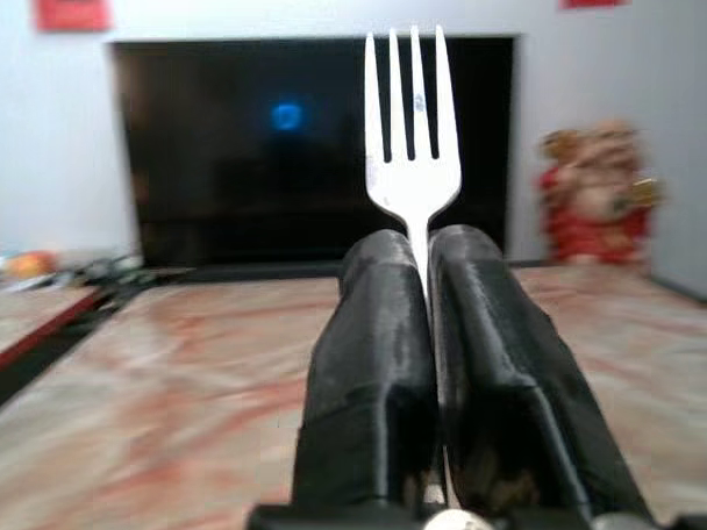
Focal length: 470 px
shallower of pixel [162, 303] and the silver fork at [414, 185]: silver fork at [414, 185]
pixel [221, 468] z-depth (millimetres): 426
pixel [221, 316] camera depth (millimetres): 810
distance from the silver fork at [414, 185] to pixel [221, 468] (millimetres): 398
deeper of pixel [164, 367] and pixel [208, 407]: pixel [164, 367]
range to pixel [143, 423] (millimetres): 495
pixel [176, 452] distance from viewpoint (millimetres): 445
